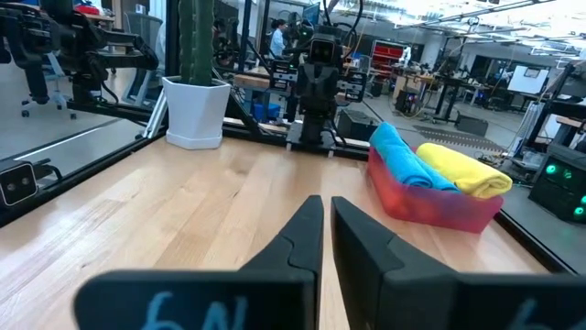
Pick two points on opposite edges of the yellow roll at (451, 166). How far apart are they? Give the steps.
Actual size ≈ 19.1 cm
Opposite edges: (417, 149), (504, 193)
Size in the image = √((504 − 417)² + (193 − 149)²) = 97 px
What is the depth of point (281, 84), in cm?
61.0
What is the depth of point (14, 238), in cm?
32.6
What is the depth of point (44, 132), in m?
2.44
